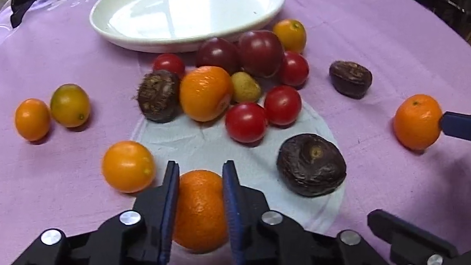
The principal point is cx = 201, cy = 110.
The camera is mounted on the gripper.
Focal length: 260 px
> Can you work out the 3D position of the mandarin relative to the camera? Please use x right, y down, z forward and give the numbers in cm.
[0.0, 5.0, 11.8]
